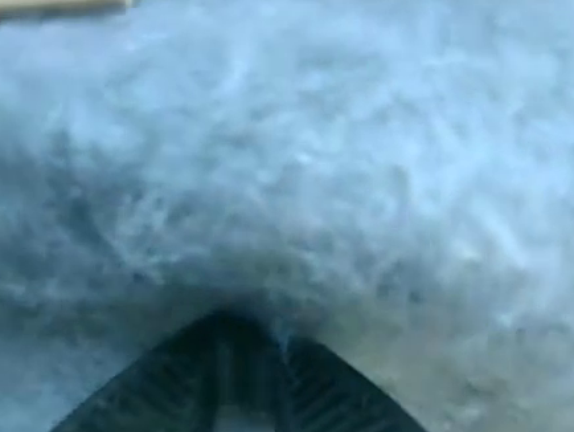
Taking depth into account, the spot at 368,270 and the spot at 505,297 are 2.7cm apart.
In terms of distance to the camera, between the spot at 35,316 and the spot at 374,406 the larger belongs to the spot at 35,316.
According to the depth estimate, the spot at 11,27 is 11.8cm from the camera.
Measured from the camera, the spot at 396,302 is 11.8cm away.
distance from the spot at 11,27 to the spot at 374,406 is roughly 9.9cm
